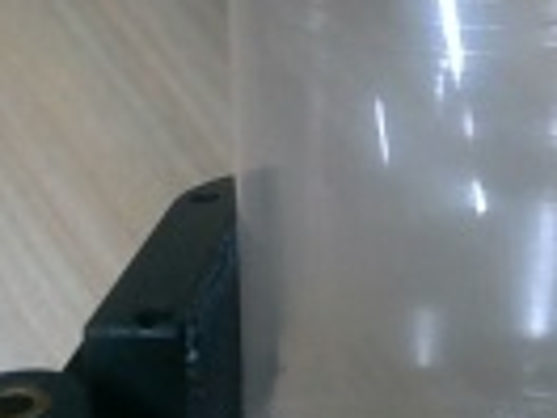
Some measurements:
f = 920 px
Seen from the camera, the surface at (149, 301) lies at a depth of 3.0 in.
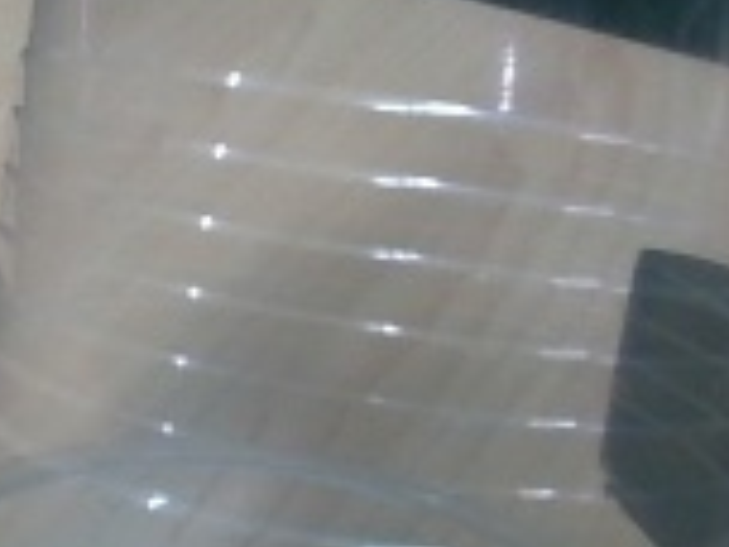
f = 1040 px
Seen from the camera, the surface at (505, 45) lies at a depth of 2.8 in.
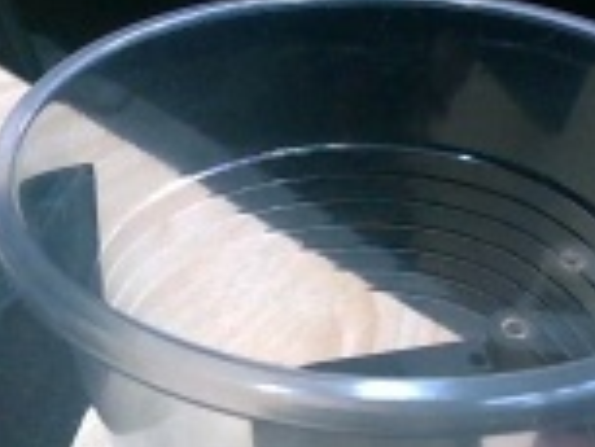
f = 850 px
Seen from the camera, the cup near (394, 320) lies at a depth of 5.6 in.
